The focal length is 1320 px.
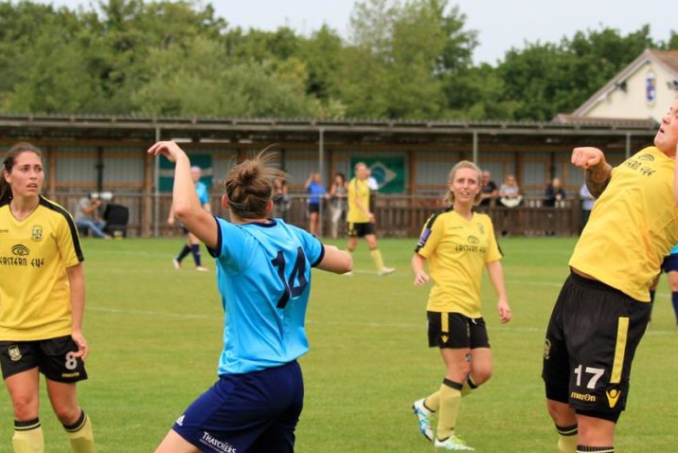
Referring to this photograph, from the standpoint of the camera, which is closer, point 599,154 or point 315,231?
point 599,154

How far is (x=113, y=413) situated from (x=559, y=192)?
35089 mm

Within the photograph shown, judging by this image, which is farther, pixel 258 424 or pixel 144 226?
pixel 144 226

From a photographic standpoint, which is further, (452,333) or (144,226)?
(144,226)

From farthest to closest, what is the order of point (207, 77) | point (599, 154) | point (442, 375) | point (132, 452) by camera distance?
point (207, 77) > point (442, 375) > point (132, 452) > point (599, 154)

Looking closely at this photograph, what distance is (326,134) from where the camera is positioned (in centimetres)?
4418

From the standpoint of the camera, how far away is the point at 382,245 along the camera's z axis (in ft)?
120

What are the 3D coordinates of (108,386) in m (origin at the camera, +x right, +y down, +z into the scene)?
(-2.04, 1.41, 11.76)

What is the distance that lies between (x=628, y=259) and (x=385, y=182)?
4004cm

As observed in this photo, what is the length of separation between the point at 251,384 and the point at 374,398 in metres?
5.75

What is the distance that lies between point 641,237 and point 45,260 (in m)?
3.41

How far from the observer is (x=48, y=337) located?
753cm

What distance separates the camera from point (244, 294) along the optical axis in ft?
18.8

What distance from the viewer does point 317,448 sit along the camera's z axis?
358 inches

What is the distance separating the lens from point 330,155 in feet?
151

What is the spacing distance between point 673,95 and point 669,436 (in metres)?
58.6

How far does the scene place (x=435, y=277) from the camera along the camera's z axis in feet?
32.1

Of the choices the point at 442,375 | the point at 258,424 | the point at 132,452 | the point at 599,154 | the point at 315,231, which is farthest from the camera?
the point at 315,231

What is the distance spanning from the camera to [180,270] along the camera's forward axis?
26.0 m

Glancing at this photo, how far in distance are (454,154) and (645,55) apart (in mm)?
24933

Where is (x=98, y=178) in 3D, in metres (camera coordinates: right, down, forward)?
(-8.06, -1.60, 44.29)

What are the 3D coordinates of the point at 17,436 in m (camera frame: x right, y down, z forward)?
(-1.81, 1.18, 7.47)

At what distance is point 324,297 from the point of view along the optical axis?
20.7 meters
